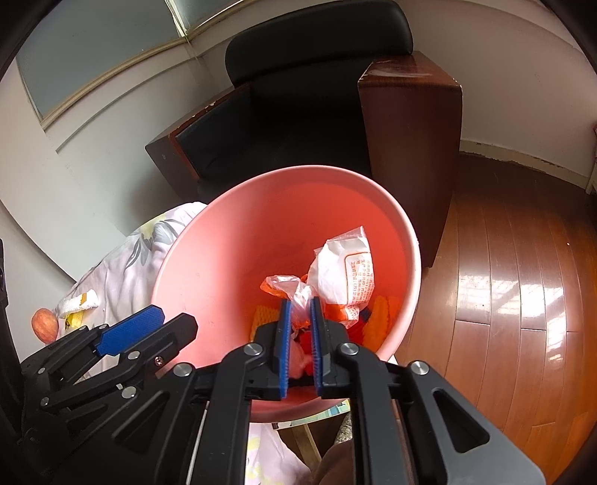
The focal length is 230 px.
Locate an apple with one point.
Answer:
(45, 323)

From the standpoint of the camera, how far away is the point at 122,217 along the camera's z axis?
0.88m

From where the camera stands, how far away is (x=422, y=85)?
257 mm

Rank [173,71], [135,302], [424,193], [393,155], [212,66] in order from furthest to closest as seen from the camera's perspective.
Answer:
1. [212,66]
2. [173,71]
3. [424,193]
4. [393,155]
5. [135,302]

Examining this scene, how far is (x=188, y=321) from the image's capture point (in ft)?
0.39

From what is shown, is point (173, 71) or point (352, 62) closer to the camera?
point (352, 62)

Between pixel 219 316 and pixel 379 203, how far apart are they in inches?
8.37

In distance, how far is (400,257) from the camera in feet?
0.48

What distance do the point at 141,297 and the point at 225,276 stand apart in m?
0.11

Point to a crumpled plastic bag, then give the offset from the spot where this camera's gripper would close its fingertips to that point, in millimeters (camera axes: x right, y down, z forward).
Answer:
(343, 272), offset (25, -21, 1)

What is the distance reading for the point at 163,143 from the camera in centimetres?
57.6

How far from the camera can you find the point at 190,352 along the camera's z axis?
0.572ft

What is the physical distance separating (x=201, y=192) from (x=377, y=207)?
653mm

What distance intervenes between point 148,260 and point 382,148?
17.07 inches

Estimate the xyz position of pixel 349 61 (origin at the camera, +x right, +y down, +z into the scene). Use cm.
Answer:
(18.0, -65.9, 61.0)

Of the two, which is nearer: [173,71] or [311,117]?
[311,117]

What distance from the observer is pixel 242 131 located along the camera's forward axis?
0.82 meters

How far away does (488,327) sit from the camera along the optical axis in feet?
1.49

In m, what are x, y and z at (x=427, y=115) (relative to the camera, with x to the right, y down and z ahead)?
(0.211, -0.216, 0.292)

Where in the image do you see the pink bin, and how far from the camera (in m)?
(224,243), 0.259 m
